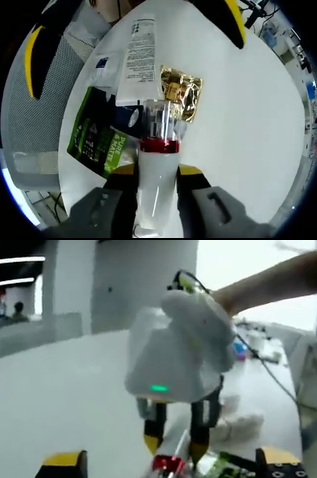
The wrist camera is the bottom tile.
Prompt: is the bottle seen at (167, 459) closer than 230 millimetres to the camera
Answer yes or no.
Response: Yes

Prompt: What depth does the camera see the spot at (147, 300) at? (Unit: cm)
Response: 269.7 centimetres

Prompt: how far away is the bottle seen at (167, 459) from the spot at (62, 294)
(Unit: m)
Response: 2.704 metres

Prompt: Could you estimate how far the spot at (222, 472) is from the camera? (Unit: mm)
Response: 184 millimetres

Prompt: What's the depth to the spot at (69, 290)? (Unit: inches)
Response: 90.3 inches

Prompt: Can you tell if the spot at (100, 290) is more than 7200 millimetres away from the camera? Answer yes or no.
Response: No

